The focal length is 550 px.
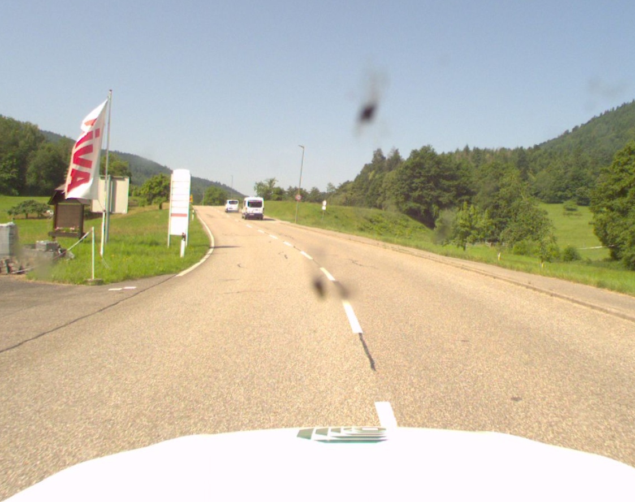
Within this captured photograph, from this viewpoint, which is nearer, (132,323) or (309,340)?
(309,340)

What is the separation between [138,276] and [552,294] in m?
9.98

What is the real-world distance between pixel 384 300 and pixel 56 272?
332 inches

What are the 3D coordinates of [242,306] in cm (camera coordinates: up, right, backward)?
(-94, -131, -981)

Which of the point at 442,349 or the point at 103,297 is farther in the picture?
the point at 103,297

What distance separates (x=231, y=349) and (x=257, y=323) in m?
1.64

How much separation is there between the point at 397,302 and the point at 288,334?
3.08 meters

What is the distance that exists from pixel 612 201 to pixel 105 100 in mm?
59222

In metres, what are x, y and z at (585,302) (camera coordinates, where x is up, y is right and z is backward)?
(-0.85, 4.55, -9.22)

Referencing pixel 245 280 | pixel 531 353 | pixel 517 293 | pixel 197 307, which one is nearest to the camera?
pixel 531 353

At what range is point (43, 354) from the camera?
6383mm

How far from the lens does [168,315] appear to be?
8.92 m

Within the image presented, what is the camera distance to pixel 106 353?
654 centimetres

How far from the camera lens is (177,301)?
1054cm

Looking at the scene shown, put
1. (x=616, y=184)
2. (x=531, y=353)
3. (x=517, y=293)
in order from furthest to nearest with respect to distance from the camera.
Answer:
(x=616, y=184) → (x=517, y=293) → (x=531, y=353)

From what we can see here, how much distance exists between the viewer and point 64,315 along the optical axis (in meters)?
9.01

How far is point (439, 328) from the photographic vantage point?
762cm

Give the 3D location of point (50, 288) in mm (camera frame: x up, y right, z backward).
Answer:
(-789, -5896, -12413)

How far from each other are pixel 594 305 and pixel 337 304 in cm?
430

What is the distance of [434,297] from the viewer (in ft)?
34.3

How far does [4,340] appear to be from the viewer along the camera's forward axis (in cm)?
717

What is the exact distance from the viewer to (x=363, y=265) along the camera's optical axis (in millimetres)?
16901

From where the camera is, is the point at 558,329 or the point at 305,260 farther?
the point at 305,260
